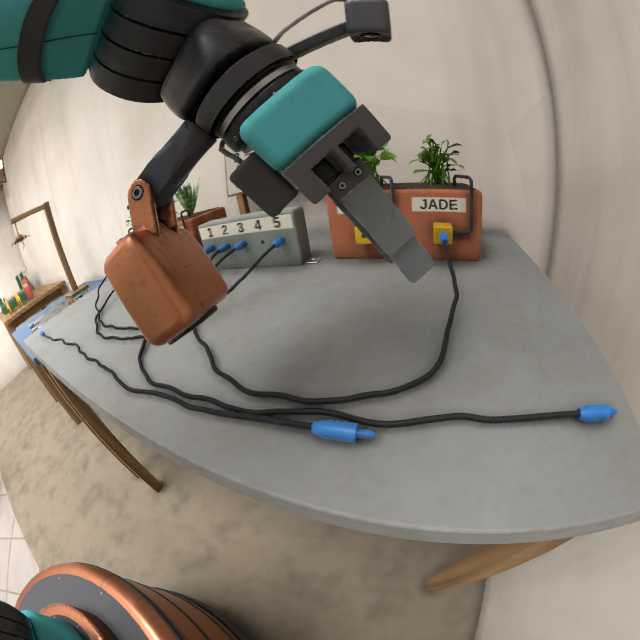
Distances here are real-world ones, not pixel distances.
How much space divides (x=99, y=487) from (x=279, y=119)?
5.023 feet

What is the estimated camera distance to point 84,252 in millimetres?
1148

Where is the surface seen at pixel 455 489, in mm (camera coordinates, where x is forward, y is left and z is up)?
(126, -78, -98)

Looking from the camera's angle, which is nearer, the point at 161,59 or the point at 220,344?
the point at 161,59

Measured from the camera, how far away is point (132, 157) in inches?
28.55

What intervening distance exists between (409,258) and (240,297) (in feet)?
0.97

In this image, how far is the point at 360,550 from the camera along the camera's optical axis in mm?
636

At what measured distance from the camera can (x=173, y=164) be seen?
0.12 m

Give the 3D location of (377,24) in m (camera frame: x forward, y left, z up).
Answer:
(0.083, -0.030, 0.153)

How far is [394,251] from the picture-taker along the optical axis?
153 mm

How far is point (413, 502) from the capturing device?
0.414ft

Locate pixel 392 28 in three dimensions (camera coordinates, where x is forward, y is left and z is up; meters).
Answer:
(0.343, -0.156, 0.625)

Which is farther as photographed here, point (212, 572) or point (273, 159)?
point (212, 572)

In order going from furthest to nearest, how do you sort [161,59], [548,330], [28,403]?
[28,403] > [548,330] > [161,59]

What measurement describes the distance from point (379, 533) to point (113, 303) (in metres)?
0.65

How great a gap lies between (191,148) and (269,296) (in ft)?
0.89

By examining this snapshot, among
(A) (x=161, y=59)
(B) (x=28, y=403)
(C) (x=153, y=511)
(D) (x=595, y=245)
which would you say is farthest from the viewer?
(B) (x=28, y=403)

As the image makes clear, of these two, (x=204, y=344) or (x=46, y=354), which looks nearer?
(x=204, y=344)

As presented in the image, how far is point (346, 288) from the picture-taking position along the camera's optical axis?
37.0cm

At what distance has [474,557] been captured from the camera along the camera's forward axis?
0.860ft

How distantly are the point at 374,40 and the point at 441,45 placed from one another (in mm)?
522

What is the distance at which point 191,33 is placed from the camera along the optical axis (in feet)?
0.24

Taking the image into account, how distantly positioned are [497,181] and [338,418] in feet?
1.95
